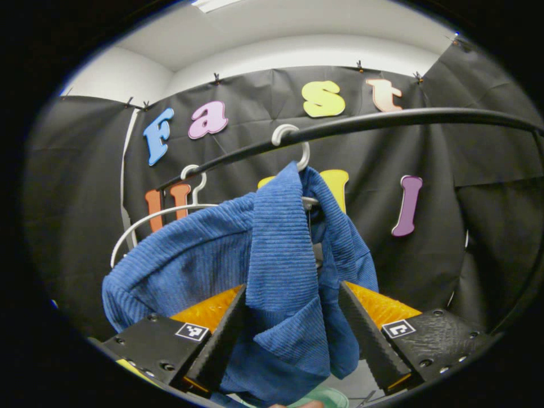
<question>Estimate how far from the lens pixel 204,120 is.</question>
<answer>28 in.</answer>
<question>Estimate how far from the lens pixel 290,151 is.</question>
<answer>26 in.</answer>
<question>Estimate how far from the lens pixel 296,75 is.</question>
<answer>25 in.</answer>
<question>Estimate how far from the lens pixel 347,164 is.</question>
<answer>24 in.</answer>
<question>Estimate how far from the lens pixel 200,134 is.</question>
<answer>28 in.</answer>
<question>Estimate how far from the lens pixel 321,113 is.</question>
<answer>25 in.</answer>
